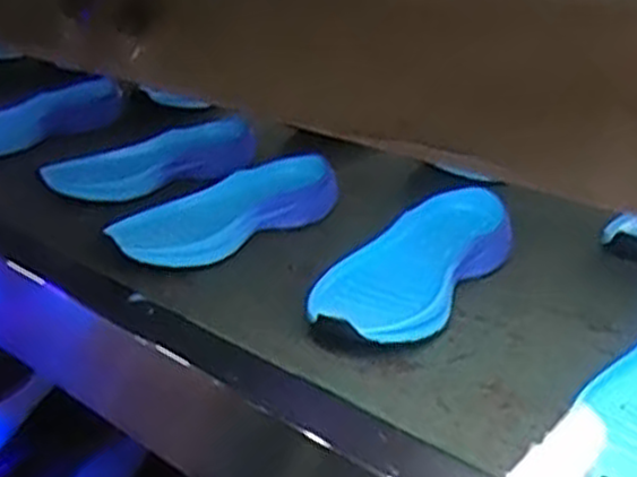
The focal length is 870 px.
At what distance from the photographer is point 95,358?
1075 millimetres

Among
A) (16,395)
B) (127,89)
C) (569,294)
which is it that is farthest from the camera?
(16,395)

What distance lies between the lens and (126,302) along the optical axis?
0.689 m

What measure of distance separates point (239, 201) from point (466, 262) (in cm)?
20.8

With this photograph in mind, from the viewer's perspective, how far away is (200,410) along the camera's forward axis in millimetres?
1090

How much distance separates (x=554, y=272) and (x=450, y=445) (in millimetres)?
240

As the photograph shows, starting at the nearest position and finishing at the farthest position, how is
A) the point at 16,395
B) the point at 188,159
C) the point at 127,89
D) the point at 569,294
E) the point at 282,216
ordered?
the point at 569,294, the point at 282,216, the point at 188,159, the point at 127,89, the point at 16,395

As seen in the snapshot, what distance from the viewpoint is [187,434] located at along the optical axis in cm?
109.2

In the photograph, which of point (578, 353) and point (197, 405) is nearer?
point (578, 353)

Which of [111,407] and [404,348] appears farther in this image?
[111,407]

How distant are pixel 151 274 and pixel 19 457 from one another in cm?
59.6

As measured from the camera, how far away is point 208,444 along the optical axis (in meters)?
1.084

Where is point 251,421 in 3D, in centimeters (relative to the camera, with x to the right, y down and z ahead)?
(-8.1, 22.1, 105.2)

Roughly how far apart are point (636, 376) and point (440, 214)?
0.230 m

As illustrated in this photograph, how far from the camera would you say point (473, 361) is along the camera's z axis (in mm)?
586

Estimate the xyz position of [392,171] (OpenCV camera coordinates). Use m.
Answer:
(0.076, -0.071, 0.923)

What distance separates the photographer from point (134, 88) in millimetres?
1072

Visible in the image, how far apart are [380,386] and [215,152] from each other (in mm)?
407

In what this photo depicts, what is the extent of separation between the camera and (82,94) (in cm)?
105.4

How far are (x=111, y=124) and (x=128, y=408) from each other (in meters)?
0.363

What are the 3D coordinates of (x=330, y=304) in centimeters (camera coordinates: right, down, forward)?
(0.8, 4.4, 58.4)

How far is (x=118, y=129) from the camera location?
1.056 m

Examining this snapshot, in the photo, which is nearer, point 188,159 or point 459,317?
point 459,317
